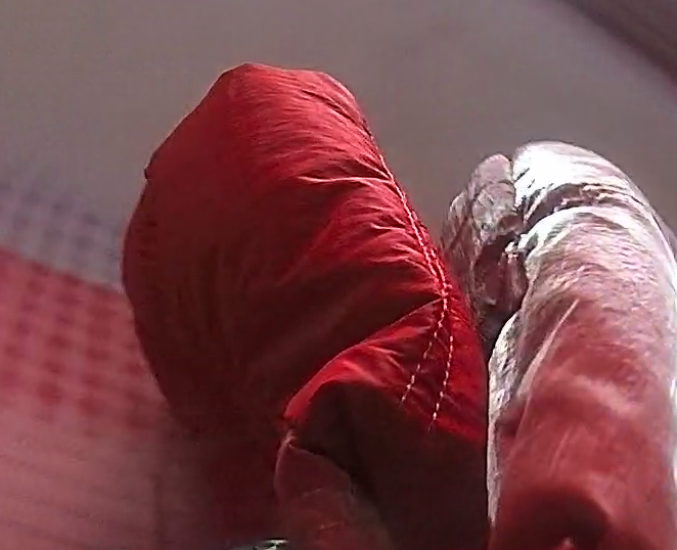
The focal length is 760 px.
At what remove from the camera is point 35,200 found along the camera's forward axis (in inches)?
22.47

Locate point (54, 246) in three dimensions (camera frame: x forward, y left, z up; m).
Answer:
(0.527, 0.207, 0.023)

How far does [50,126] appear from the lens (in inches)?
24.34

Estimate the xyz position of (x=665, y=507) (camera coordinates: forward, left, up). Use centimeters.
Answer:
(7.0, -3.3, -2.4)

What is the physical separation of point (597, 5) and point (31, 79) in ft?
1.585

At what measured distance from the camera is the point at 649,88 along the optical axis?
61.4 cm

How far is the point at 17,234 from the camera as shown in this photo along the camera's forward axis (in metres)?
0.513

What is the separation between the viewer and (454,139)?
0.630m

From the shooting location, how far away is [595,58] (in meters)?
0.606

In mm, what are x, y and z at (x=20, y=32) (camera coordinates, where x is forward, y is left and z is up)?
(589, 278, 207)

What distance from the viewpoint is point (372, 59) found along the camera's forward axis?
0.607 m

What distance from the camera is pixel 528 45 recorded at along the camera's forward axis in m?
0.603

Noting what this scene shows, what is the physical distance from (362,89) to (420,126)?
2.29 inches

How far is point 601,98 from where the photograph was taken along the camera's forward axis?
2.026 ft
